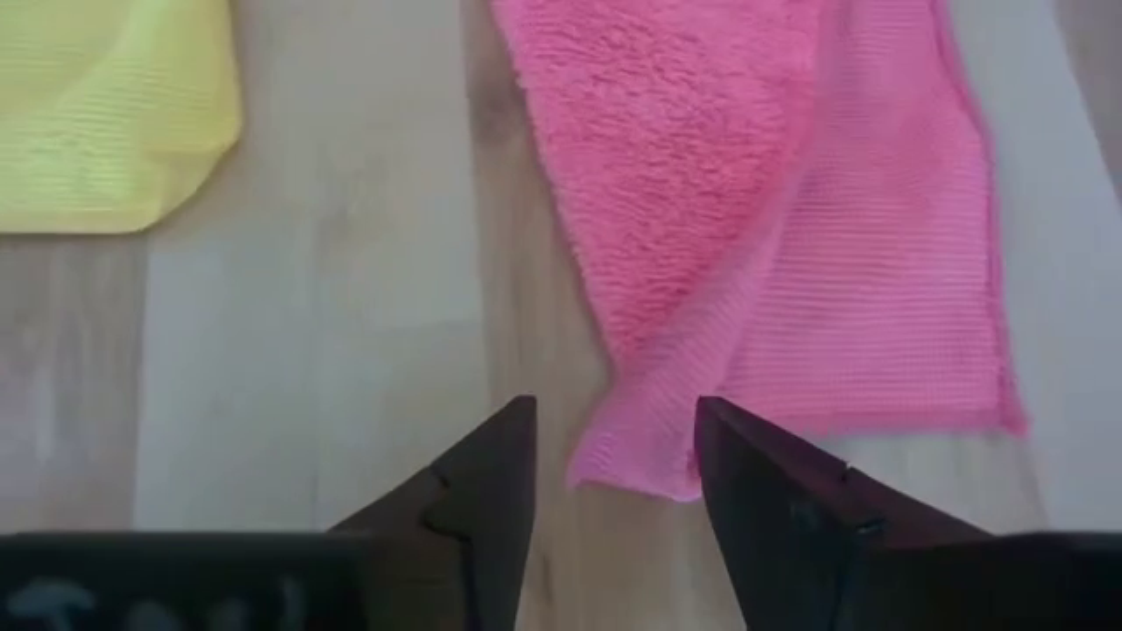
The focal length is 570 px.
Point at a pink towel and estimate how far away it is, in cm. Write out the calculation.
Position in the image: (758, 125)
Opposite edges: (575, 252), (990, 186)
Size in the image = sqrt((990 - 575)^2 + (252 - 186)^2) = 420 px
Physical size: about 11.4 cm
Distance = focal length * physical size / size in the image = 570 * 11.4 / 420 = 15.5 cm
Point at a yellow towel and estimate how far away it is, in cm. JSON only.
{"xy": [118, 69], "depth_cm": 14.9}
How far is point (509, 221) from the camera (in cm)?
15.3
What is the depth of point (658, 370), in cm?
13.6
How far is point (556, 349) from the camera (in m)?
0.145
